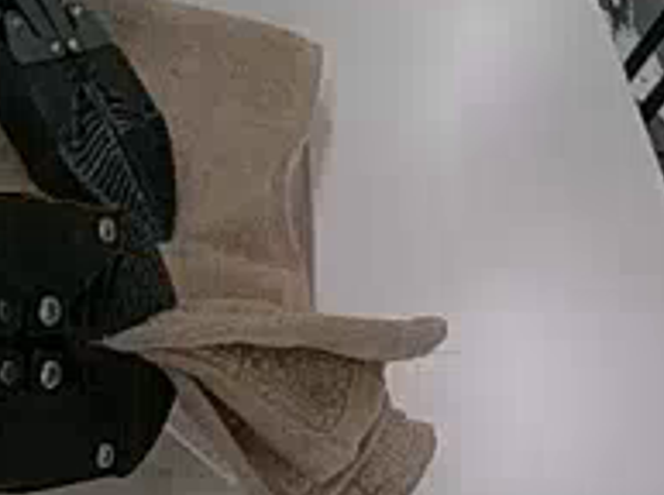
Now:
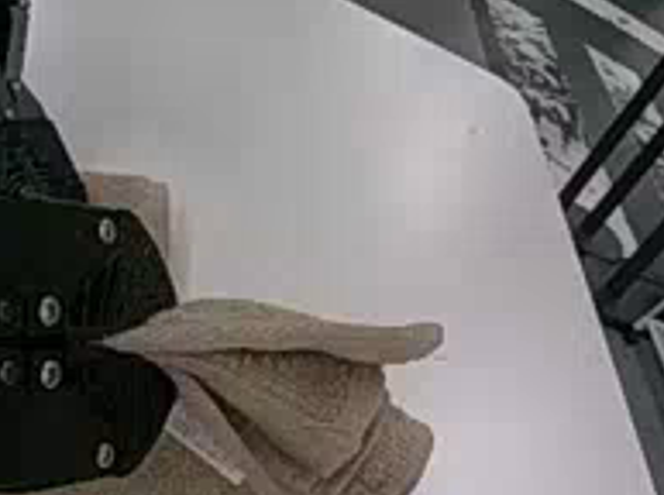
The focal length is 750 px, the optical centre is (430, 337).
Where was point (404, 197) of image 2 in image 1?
[464, 59]
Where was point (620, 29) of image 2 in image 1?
out of view
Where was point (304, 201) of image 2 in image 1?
[363, 61]
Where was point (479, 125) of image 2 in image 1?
out of view
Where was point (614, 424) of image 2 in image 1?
out of view
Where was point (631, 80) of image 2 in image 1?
out of view
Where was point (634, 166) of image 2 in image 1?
out of view
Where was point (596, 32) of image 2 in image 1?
out of view
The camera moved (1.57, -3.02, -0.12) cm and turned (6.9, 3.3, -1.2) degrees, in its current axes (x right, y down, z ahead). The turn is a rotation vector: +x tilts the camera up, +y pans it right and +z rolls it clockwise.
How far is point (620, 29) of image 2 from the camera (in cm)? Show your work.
Match in image 1: out of view, so can't triangulate
Depth ≈ 528.1 cm
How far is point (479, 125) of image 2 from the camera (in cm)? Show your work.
Match in image 1: out of view, so can't triangulate
Depth ≈ 73.5 cm
